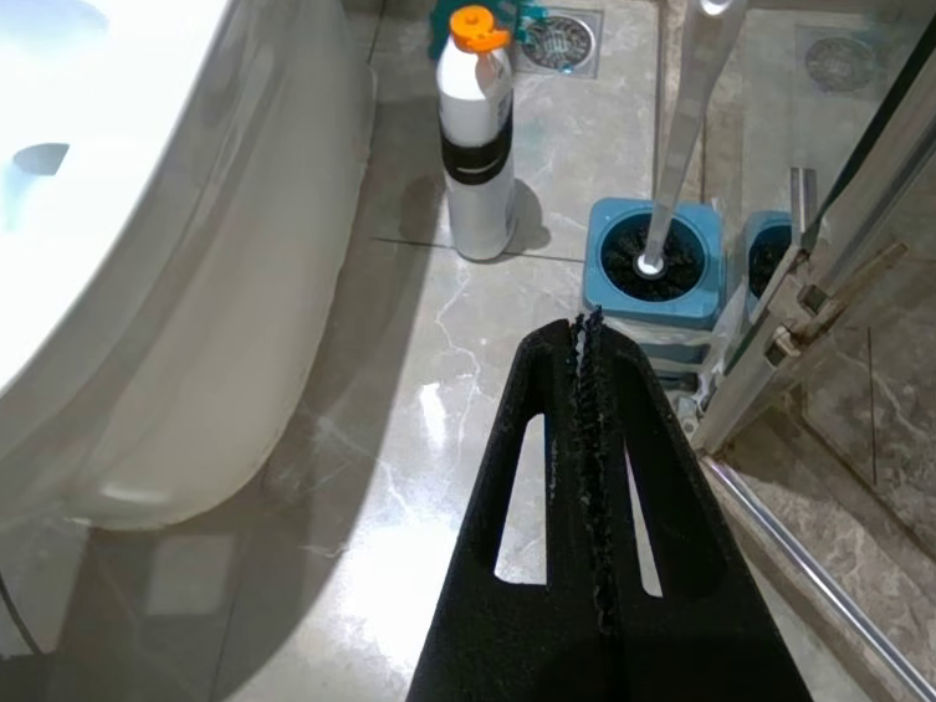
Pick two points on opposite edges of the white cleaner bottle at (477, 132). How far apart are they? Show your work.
Real size ~ 5.8 cm
Opposite edges: (441, 135), (511, 130)
Size in pixels = sqrt((511 - 441)**2 + (135 - 130)**2) = 70 px
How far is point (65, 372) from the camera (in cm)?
36.6
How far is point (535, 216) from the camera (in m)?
0.819
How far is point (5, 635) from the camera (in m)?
0.678
